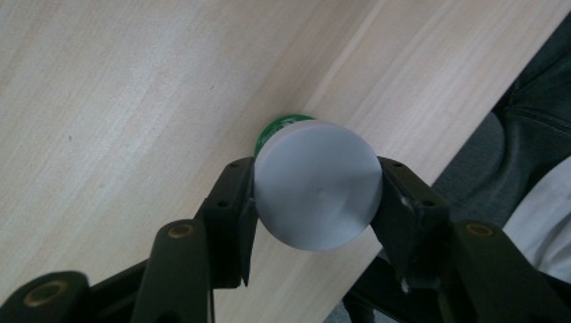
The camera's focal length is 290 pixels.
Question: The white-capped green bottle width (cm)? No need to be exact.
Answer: It measures about 4 cm.

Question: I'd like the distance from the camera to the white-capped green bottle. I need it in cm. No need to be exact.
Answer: Somewhere near 9 cm.

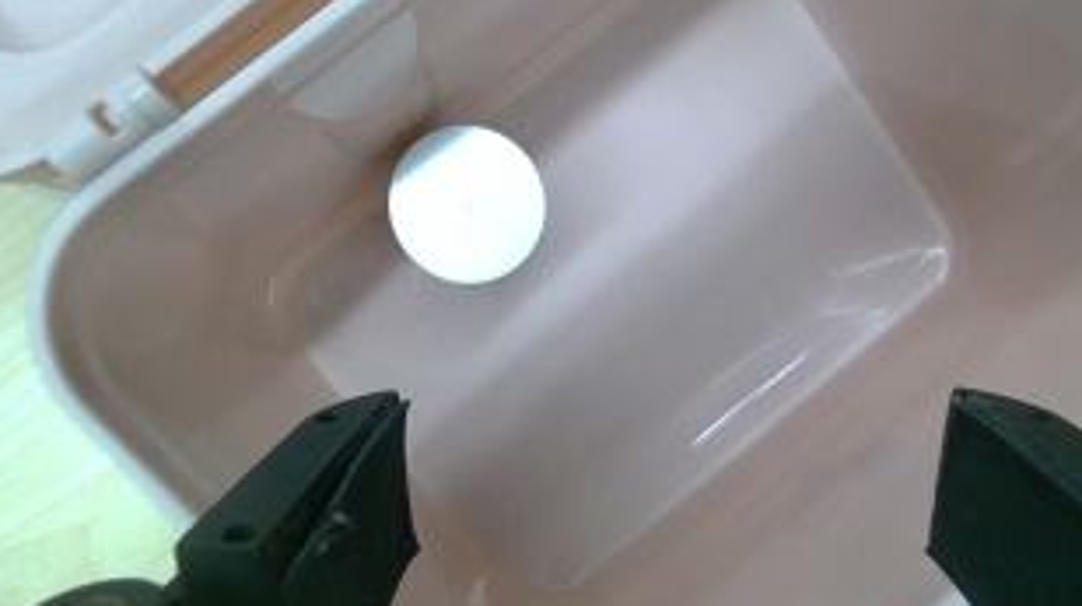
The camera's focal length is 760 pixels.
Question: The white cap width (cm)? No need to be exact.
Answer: It measures about 4 cm.

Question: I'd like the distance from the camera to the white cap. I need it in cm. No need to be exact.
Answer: Somewhere near 20 cm.

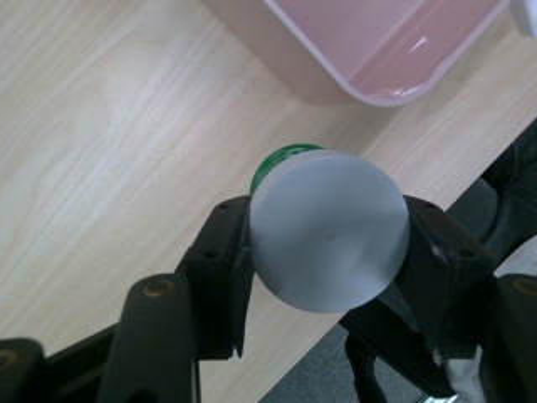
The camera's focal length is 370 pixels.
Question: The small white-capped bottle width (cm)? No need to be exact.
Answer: It measures about 4 cm.

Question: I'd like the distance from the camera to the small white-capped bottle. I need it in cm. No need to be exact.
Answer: Somewhere near 9 cm.

